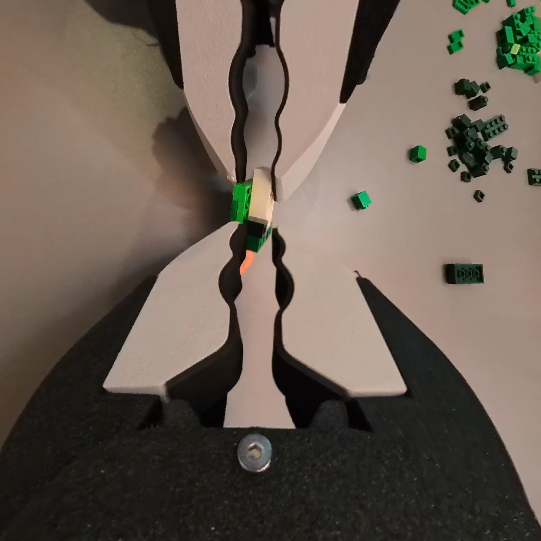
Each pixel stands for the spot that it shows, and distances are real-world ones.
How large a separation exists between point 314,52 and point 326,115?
0.074 feet

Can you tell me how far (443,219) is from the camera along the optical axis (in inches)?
9.61

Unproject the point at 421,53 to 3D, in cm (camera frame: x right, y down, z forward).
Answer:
(12.6, -18.4, 23.9)

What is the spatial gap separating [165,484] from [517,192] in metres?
0.36

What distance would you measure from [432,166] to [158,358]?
0.843 feet

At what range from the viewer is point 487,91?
10.59 inches

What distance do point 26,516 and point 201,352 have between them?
0.04 metres

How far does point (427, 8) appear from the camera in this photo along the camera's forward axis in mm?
243

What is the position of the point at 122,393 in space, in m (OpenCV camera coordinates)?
(-0.031, 0.026, 0.063)

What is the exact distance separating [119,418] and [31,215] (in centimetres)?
13.2

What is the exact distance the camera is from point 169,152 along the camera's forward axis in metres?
0.16

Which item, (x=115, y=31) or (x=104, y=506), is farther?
(x=115, y=31)

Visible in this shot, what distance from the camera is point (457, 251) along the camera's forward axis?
24.9 cm

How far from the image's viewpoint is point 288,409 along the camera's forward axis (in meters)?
0.19

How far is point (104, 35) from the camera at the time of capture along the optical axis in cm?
15.0

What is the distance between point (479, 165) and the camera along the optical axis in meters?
0.25

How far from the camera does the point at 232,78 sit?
11.6 centimetres

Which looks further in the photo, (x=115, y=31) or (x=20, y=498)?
(x=115, y=31)

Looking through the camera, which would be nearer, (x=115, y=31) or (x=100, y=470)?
(x=100, y=470)

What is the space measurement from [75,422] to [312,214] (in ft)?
0.56

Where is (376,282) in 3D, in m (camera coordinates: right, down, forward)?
(0.076, 0.007, 0.218)
